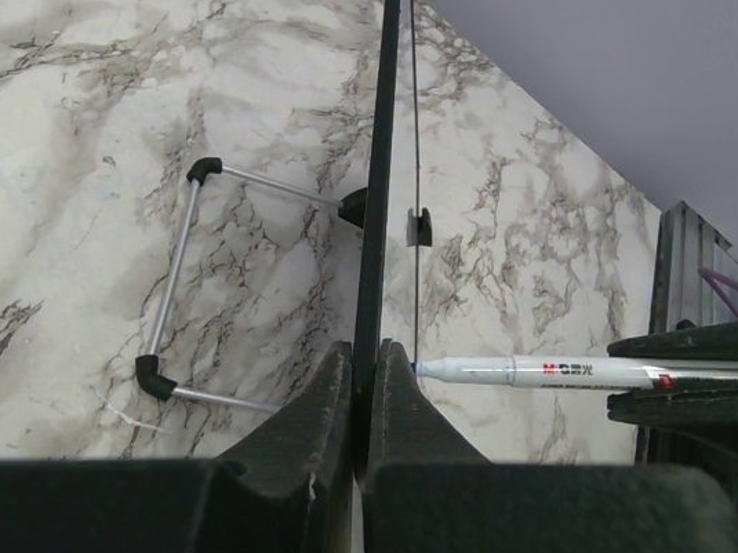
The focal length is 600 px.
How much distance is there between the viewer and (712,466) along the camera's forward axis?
1.581ft

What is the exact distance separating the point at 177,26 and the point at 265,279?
21.7 cm

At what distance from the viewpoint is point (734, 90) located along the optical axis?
632mm

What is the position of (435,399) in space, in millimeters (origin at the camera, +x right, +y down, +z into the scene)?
(43, 79, 383)

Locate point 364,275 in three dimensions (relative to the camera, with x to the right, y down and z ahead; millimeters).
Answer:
(-1, 0, 142)

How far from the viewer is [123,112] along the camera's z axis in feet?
1.24

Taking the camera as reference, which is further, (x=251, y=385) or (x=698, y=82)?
(x=698, y=82)

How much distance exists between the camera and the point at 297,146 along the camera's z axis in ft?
1.45

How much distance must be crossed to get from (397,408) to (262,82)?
1.345 feet

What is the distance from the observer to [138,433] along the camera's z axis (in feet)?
0.93

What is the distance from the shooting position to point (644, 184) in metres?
0.73

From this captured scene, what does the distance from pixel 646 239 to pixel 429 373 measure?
1.830ft

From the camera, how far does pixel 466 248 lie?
480mm

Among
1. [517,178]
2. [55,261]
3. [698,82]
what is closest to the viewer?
[55,261]

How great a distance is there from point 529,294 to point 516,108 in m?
0.26

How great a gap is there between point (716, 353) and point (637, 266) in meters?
0.47

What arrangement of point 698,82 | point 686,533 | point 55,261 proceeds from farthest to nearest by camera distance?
point 698,82 → point 55,261 → point 686,533

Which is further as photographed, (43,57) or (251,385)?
(43,57)

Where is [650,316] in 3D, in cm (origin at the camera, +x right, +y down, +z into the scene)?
(27.6, 3.9, 57.0)

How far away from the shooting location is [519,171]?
0.58m

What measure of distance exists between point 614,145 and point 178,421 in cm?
62.6

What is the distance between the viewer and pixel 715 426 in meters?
0.18

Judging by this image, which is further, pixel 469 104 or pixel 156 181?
pixel 469 104
